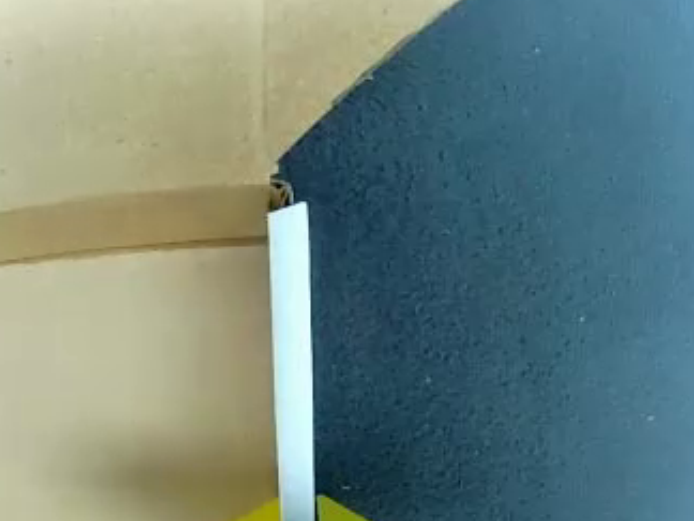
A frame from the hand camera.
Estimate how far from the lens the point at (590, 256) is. Approximately 11.1 centimeters.
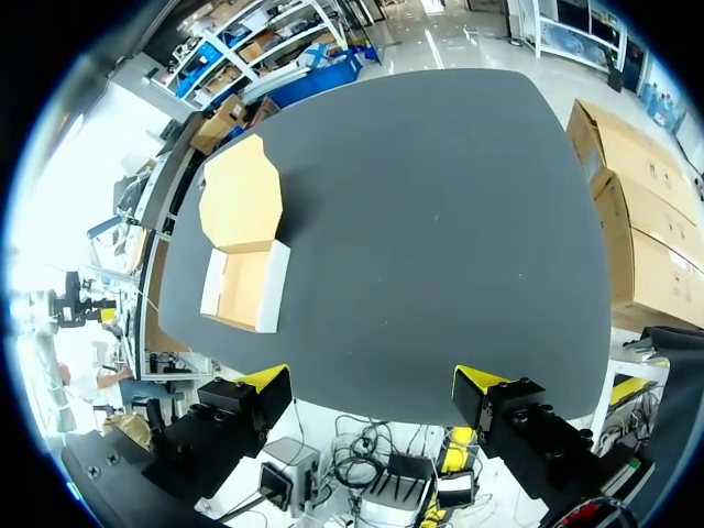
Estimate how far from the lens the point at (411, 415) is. Approximately 25.1 centimeters.
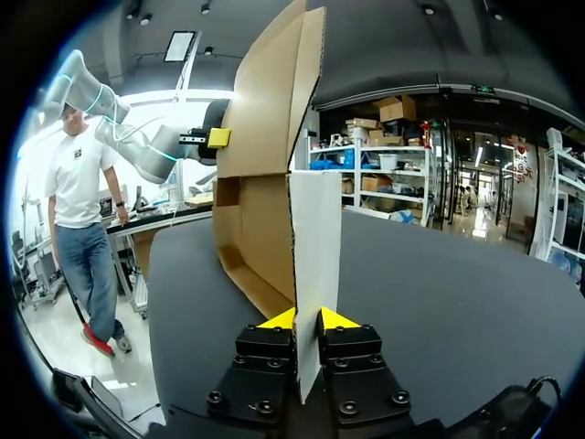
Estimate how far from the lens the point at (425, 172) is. Approximately 211.3 centimeters.
